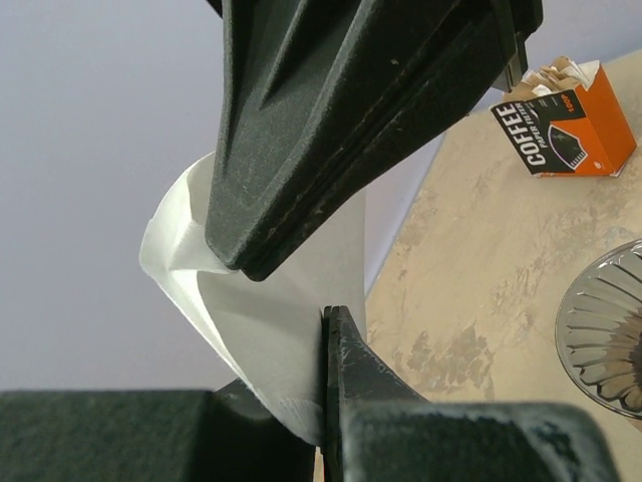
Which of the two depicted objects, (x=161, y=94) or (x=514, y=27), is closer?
(x=514, y=27)

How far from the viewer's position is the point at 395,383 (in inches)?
3.32

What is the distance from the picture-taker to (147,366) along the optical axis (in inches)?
25.42

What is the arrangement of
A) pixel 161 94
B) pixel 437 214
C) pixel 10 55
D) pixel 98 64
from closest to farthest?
1. pixel 10 55
2. pixel 98 64
3. pixel 161 94
4. pixel 437 214

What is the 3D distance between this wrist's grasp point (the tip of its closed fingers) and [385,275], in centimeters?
67.2

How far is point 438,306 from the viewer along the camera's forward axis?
25.45 inches

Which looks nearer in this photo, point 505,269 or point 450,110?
point 450,110

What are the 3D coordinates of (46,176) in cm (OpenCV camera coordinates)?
(-35.8, -8.5, 59.0)

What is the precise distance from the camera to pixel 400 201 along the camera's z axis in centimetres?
90.8

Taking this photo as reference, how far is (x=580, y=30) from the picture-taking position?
2.259ft

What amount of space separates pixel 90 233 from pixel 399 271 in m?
0.494

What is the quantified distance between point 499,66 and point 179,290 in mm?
90

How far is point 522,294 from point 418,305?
183mm

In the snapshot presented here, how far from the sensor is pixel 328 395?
85mm

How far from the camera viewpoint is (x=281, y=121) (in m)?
0.086

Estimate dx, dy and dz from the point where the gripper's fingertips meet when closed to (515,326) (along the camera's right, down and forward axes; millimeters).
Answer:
(238, 80, 369)

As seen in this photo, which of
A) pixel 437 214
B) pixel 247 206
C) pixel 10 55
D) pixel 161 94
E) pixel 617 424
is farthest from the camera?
pixel 437 214

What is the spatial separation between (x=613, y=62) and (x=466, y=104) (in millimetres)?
748

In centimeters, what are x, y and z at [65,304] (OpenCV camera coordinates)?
(-34.0, 8.5, 59.9)

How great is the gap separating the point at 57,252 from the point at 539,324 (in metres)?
0.622

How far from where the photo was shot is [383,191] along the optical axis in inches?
34.93

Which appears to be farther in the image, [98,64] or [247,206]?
[98,64]

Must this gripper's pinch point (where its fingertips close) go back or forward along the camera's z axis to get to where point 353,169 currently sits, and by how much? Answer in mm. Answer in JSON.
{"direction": "back", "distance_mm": 60}

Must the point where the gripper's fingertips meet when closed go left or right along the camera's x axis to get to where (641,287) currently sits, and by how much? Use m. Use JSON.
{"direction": "right", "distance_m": 0.197}

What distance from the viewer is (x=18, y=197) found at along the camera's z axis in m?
0.575

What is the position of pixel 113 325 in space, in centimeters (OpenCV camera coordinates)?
(-29.0, 11.9, 62.6)

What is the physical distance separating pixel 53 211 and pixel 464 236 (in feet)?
1.963
